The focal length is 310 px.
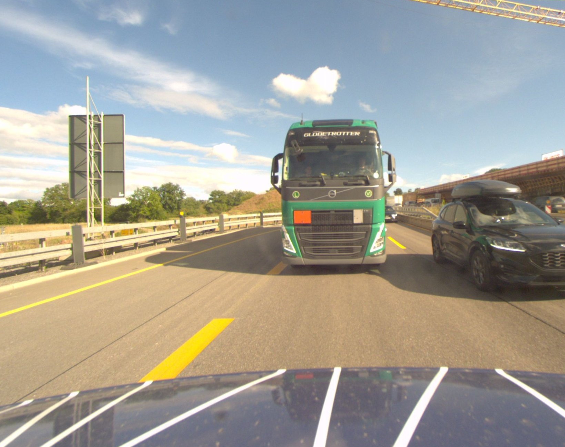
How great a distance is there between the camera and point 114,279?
921 cm

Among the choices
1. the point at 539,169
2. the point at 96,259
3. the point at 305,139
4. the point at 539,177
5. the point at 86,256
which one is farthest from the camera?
the point at 539,177

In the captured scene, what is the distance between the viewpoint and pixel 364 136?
7359 mm

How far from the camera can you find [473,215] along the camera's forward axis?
285 inches

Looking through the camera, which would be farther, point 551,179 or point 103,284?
point 551,179

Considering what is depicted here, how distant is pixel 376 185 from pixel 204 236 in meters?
14.7

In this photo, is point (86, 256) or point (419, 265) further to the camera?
point (86, 256)

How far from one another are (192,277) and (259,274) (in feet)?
5.50

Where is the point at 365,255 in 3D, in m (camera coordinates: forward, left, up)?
(7.07, -1.97, -0.75)

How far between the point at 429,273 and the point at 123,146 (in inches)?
437

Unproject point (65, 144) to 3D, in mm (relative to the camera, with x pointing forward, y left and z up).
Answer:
(12562, 7396, 2800)

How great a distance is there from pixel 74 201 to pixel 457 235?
1274cm

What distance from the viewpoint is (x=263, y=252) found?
497 inches

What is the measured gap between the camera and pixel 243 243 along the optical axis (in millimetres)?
15984

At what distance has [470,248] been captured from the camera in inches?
204

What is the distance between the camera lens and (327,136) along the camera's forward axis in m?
6.85

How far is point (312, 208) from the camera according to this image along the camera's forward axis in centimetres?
684

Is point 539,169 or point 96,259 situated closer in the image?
point 96,259

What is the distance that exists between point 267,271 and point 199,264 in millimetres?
2788

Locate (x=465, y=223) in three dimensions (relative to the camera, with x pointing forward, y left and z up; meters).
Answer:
(6.65, -4.26, -0.01)

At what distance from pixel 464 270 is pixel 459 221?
3.56 feet

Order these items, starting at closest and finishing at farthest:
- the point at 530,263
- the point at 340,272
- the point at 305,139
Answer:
1. the point at 530,263
2. the point at 305,139
3. the point at 340,272

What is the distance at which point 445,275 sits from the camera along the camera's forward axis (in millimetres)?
6865
